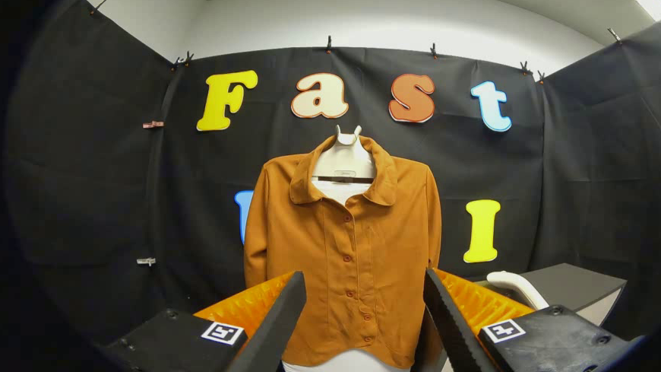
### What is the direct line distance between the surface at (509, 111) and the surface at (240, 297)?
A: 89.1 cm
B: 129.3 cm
B

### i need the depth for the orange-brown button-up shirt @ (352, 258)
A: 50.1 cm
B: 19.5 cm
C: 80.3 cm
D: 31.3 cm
A

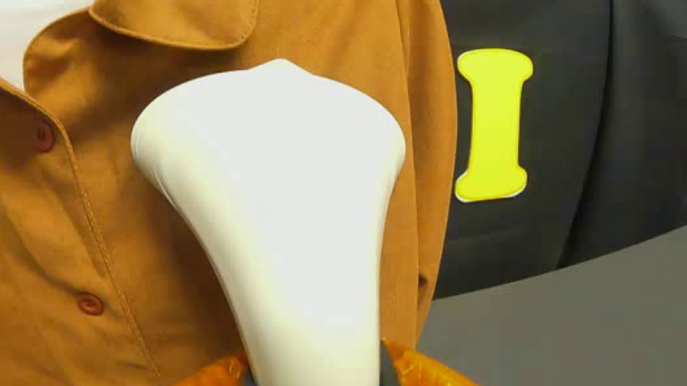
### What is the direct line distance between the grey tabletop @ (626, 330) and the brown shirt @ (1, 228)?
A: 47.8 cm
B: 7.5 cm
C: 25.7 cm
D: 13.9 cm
A

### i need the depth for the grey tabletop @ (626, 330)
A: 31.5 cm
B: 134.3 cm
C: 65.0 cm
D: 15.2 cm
A

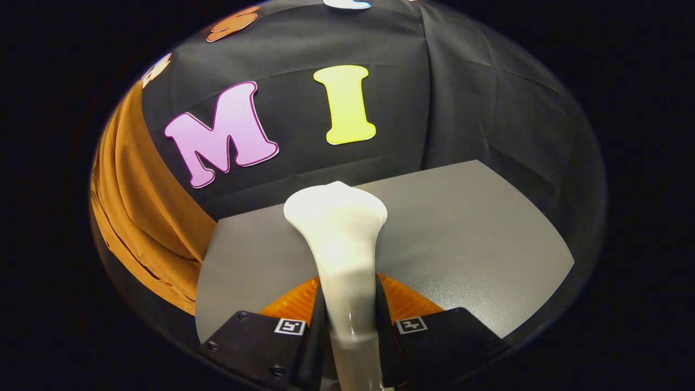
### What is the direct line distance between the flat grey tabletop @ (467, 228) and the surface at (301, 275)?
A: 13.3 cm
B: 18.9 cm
B

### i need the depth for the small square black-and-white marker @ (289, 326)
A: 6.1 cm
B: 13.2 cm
A

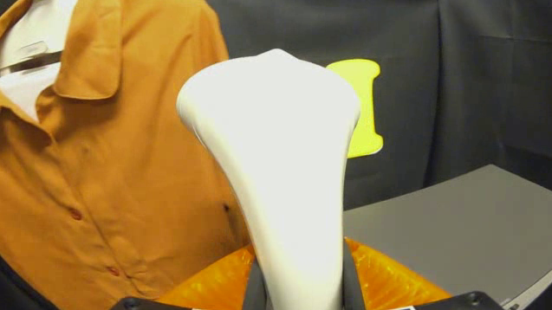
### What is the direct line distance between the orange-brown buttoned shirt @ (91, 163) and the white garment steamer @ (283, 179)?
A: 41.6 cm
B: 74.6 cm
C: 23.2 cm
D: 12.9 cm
C

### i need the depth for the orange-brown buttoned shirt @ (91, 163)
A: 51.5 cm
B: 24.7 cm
B

